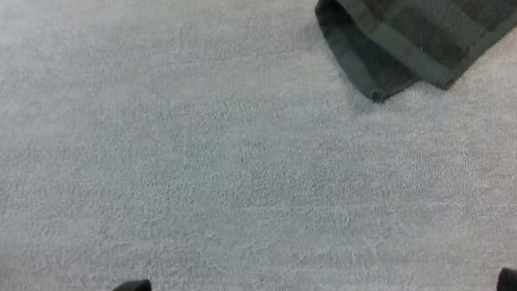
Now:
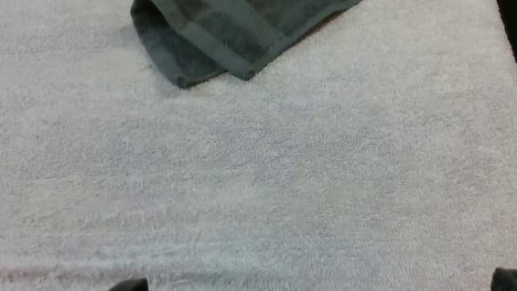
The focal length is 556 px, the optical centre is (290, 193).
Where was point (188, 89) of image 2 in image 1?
[383, 102]
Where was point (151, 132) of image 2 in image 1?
[349, 155]
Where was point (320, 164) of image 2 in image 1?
out of view
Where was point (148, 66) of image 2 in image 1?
[338, 75]
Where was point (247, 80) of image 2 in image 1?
[446, 89]
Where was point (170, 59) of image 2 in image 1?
[361, 67]
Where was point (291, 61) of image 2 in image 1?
[495, 63]
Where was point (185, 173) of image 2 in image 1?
[389, 205]
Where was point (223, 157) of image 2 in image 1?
[428, 188]
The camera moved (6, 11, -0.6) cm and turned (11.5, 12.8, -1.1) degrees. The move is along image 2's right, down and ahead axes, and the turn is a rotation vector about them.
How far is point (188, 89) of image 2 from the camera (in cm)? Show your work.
Match in image 1: (383, 102)
Lens distortion: small
Without the rotation = (383, 102) rotated by (-11.5, -12.8, 1.1) degrees = (258, 216)
Shift in y = 216 − 89 = 127 px
Pixels from centre = 216 − 193 = 23 px
Depth = (focal length × move down − pixels from centre × move ahead) ÷ shift = (556 × 11 − 23 × (-0.6)) ÷ 127 = (6116 − (-13.8)) ÷ 127 = 6129.8 ÷ 127 = 48.3 cm
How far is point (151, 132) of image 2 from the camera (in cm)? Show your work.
Match in image 1: (349, 155)
Lens distortion: small
Without the rotation = (349, 155) rotated by (-11.5, -12.8, 1.1) degrees = (223, 268)
Shift in y = 268 − 132 = 136 px
Pixels from centre = 268 − 193 = 75 px
Depth = (focal length × move down − pixels from centre × move ahead) ÷ shift = (556 × 11 − 75 × (-0.6)) ÷ 136 = (6116 − (-45)) ÷ 136 = 6161 ÷ 136 = 45.3 cm
